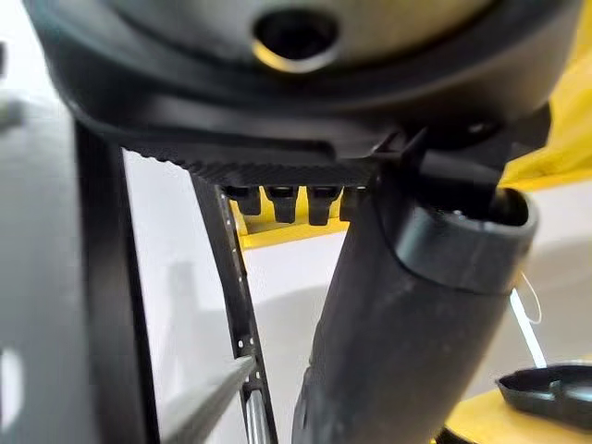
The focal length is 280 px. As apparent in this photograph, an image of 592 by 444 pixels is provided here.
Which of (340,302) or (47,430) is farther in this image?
(340,302)

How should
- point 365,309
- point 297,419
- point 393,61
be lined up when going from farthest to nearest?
point 297,419 > point 365,309 > point 393,61

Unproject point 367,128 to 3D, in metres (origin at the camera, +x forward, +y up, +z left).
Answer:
(0.058, 0.022, -0.012)

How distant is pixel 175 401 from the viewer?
87mm

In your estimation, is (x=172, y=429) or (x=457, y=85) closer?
(x=457, y=85)

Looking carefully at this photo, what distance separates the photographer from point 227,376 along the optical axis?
109mm

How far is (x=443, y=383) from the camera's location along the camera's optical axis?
7.7 centimetres

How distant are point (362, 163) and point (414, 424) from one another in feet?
0.25

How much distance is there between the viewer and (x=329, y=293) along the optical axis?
8.9 cm

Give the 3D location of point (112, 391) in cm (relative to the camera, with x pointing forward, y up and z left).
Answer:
(5.8, -3.3, 4.1)

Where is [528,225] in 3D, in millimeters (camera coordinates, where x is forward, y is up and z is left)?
(63, 2, -49)

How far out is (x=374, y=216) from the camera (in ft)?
0.23

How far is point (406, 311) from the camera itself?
69 mm

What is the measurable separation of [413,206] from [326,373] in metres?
0.06

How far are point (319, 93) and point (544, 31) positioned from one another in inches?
1.57

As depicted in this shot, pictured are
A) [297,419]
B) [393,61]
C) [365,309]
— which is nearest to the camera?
[393,61]

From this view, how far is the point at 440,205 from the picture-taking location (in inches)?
2.43

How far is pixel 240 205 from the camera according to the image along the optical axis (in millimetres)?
126

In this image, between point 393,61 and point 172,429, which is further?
point 172,429

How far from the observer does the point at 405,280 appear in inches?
2.61

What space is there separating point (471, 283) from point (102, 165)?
0.283 feet
